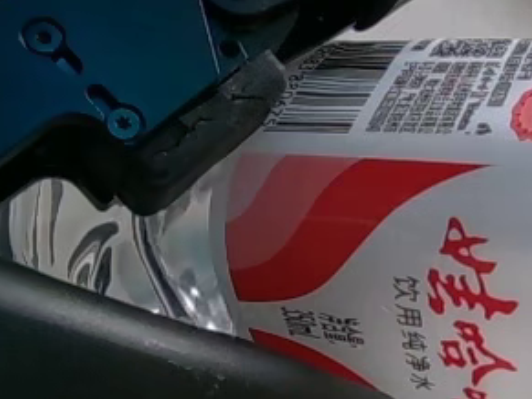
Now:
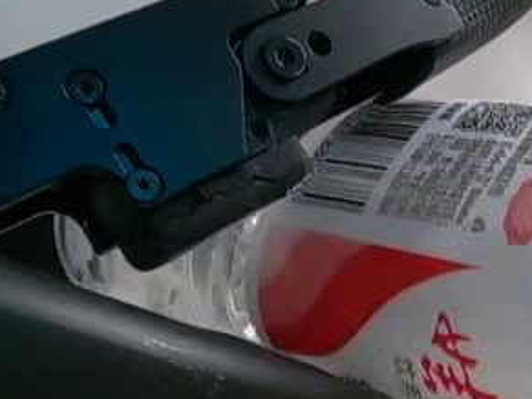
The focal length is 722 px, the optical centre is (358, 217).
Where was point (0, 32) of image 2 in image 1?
out of view
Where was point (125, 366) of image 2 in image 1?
on the gripper
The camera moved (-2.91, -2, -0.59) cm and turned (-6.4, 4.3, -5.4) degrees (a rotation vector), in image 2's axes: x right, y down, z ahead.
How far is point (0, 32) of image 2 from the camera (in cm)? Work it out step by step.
Match in image 1: out of view, so can't triangulate
Depth by eye: about 13.8 cm
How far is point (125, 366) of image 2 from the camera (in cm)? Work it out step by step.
Match in image 1: it moves with the camera, so can't triangulate
Depth by eye: about 5.9 cm
